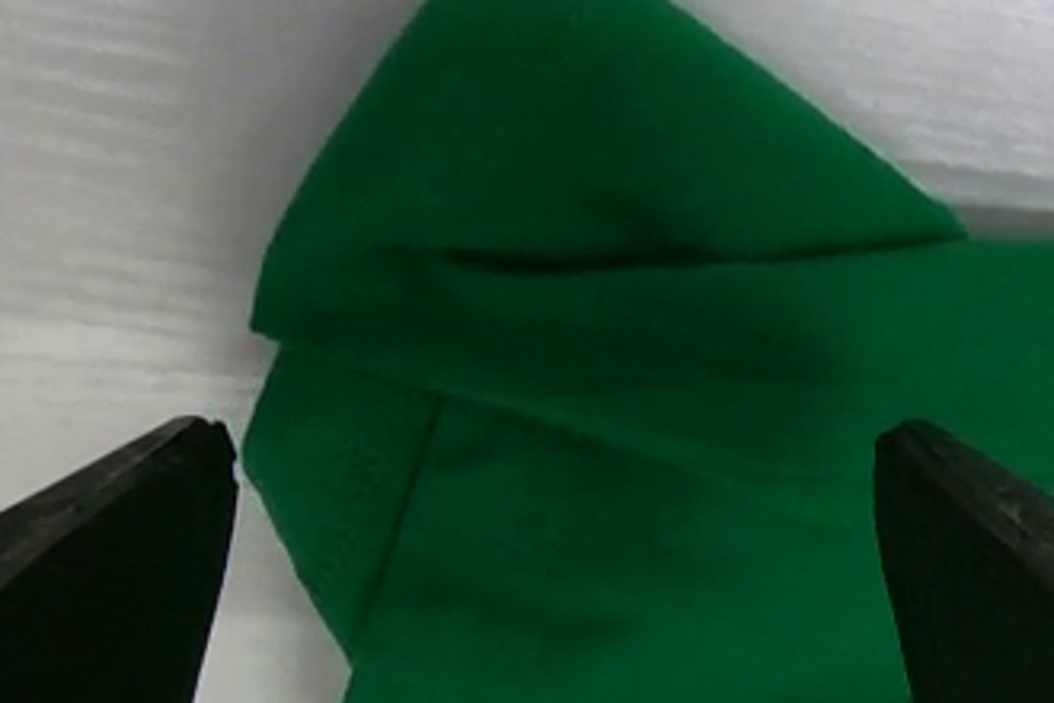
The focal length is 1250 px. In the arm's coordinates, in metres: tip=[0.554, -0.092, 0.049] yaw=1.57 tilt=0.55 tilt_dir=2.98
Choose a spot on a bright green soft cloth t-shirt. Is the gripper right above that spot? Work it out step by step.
Bright green soft cloth t-shirt: at (605, 308)
Where the gripper would land: (548, 384)
Gap right in the image ≈ 0.007 m
Gap up in the image ≈ 0.011 m
Image right, in the arm's axes = (cos(yaw), sin(yaw)) = (cos(1.57), sin(1.57)) = (0.001, 1.000)
Image up, in the arm's axes = (-sin(yaw), cos(yaw)) = (-1.000, 0.001)
Move = gap right × image right + gap up × image up = 0.007 × (0.001, 1.000) + 0.011 × (-1.000, 0.001) = (-0.011, 0.007) m
New position = tip + move = (0.554, -0.092) + (-0.011, 0.007) = (0.543, -0.085) m
Distance to move = √((-0.011)² + 0.007²) = 0.013 m
Lined up (within 0.02 m)? 0.013 < 0.02, so yes
